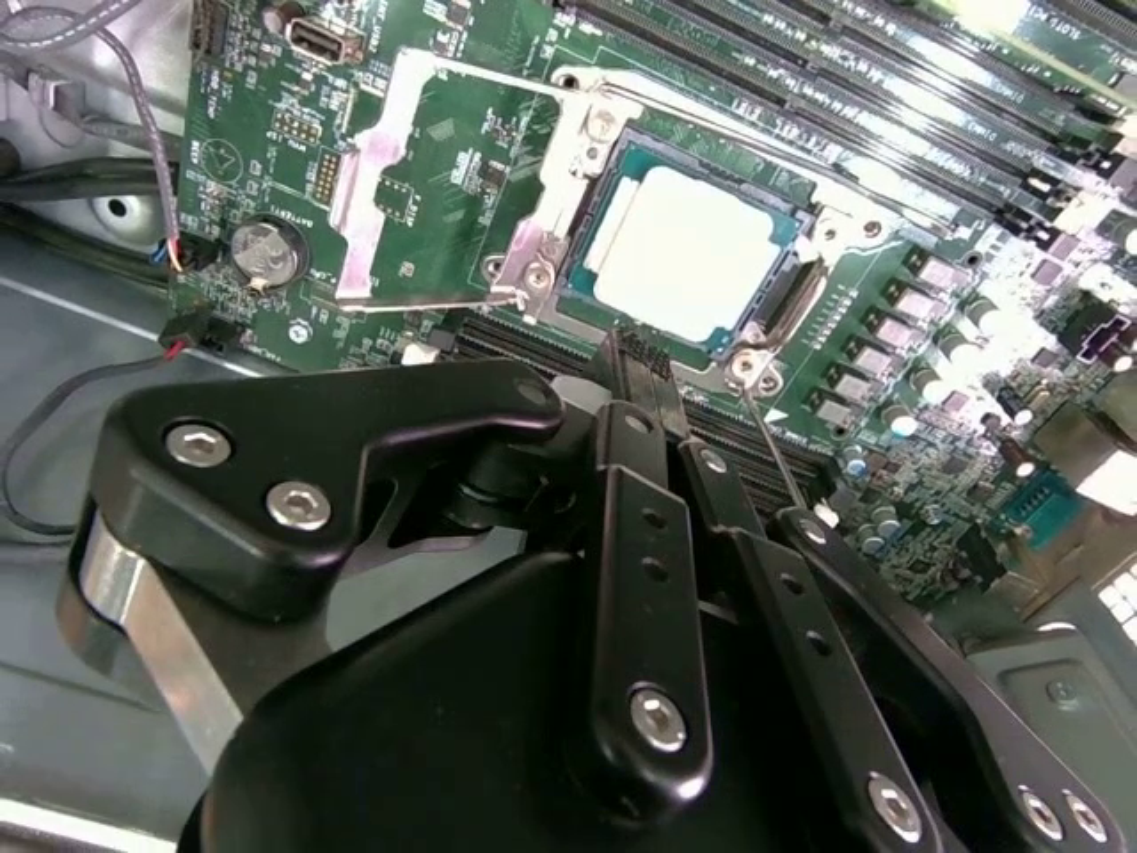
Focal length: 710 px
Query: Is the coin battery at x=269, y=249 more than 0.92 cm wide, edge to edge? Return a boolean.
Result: True
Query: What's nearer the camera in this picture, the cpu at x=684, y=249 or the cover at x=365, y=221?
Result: The cover
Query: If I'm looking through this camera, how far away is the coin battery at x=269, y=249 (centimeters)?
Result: 20.9 cm
